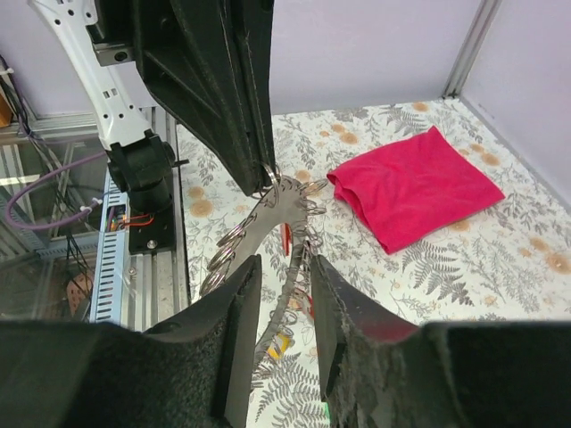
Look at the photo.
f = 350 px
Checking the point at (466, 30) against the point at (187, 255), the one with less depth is the point at (187, 255).
